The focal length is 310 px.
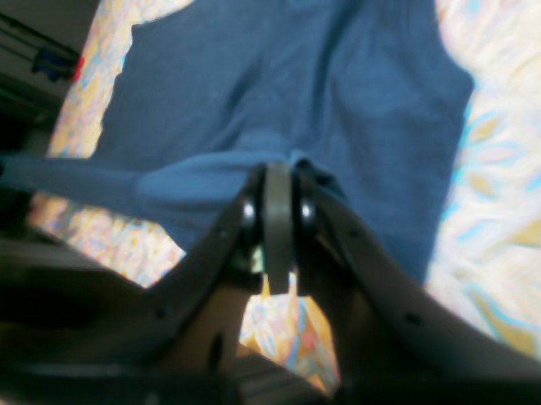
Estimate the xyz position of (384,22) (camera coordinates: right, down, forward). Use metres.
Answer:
(0.089, -0.142, 0.237)

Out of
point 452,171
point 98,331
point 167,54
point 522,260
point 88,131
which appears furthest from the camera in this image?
point 88,131

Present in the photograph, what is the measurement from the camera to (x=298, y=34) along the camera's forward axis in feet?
0.95

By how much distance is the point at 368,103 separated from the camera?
22.7cm

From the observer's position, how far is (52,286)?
35.66 inches

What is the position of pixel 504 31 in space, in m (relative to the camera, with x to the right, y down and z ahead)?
(0.144, -0.106, 0.182)

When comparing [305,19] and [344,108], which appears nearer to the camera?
[344,108]

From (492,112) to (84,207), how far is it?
23.48 inches

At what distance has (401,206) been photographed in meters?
0.19

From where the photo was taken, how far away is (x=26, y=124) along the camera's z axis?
2374 millimetres

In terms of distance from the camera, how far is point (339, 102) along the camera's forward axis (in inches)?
9.63

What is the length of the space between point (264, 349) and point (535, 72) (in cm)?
24.9

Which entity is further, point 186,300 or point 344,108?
point 344,108

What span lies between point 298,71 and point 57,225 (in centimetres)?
58.5

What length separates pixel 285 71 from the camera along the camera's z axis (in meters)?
0.29

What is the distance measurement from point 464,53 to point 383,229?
12.7cm

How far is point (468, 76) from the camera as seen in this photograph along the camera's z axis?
0.19 m

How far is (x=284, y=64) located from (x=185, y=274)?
0.27 metres

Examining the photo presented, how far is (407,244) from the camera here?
18.4 cm

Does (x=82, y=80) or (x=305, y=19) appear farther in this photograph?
(x=82, y=80)

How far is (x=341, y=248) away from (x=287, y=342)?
0.17m

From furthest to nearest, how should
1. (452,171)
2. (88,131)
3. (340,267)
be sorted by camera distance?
(88,131) → (452,171) → (340,267)

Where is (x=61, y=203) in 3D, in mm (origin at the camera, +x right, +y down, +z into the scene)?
(-423, 2, 647)
